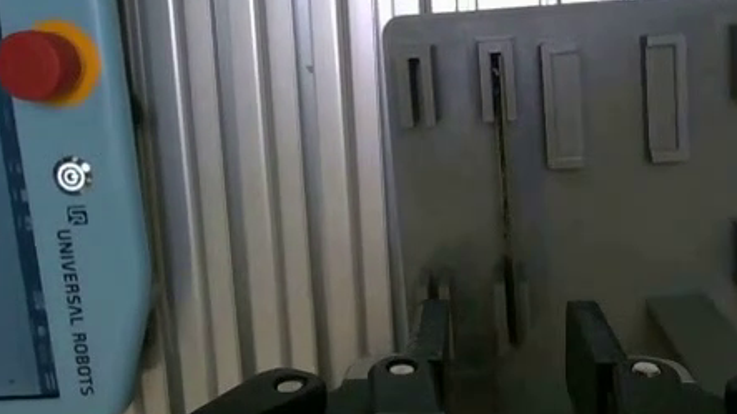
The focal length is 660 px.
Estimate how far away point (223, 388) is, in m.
0.335
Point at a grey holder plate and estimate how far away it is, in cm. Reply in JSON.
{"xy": [657, 125], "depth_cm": 30.2}
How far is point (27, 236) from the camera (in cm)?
29.2
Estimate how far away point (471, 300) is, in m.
0.321
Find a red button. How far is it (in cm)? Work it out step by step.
Position in the image: (37, 64)
Opposite edges: (37, 32), (37, 100)
Size in pixels = 100 - 32 = 68 px
Real size ~ 2.7 cm
Depth = focal length * real size / size in pixels = 660 * 2.7 / 68 = 26.2 cm
